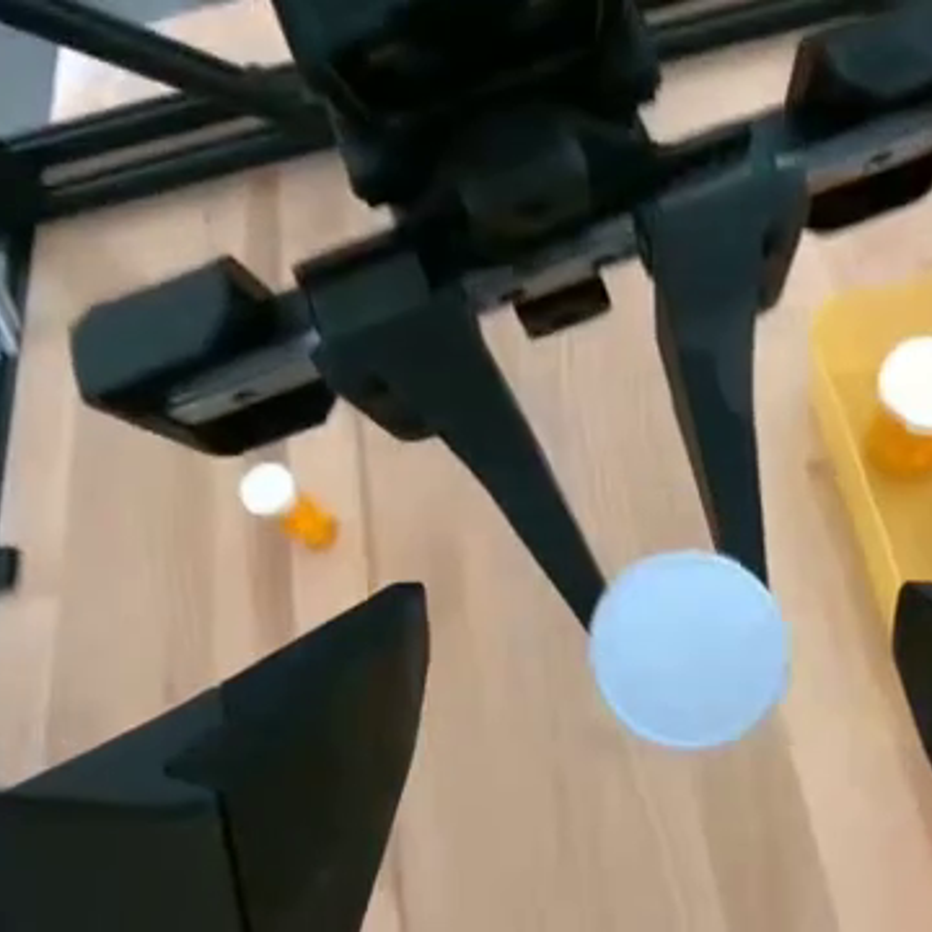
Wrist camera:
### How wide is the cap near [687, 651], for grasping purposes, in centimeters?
2.6 cm

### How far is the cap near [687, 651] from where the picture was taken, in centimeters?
10.9 cm

